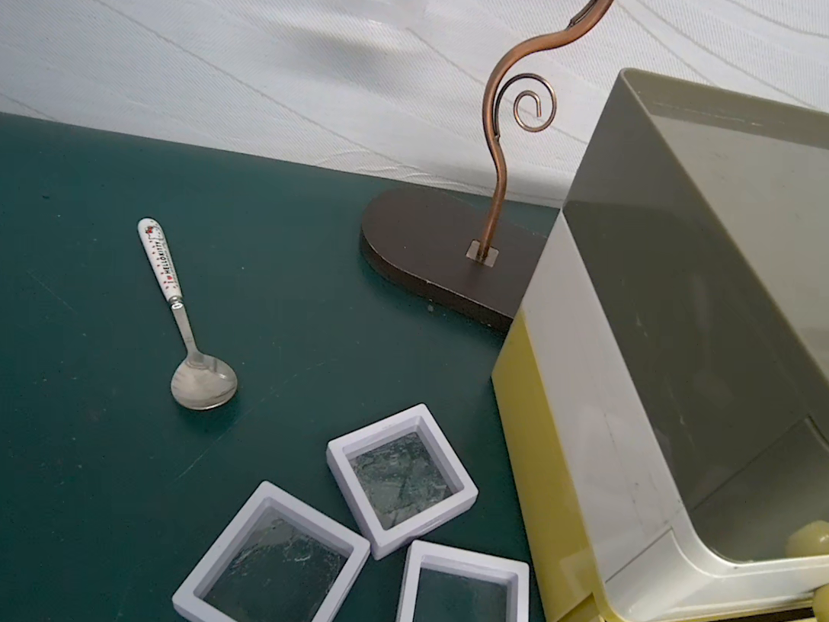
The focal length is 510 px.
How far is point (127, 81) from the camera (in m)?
0.437
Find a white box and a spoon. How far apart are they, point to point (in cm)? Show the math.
White box: pixel (414, 421), depth ≈ 33.1 cm
Spoon: pixel (206, 383), depth ≈ 31.1 cm
Gap in the image plane ≈ 12.6 cm
Depth gap = 33.1 - 31.1 = 2.0 cm
Straight-line distance = sqrt(gap in the image plane^2 + depth gap^2) = sqrt(12.6^2 + 2.0^2) = 12.8 cm
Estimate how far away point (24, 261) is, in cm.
34.5
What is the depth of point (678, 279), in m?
0.199
